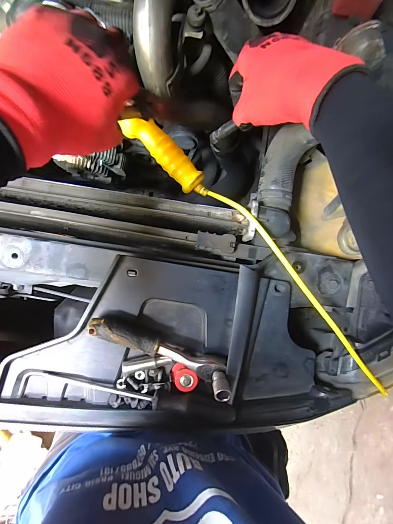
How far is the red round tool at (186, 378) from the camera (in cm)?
34.5
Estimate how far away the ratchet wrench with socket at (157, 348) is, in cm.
32.8
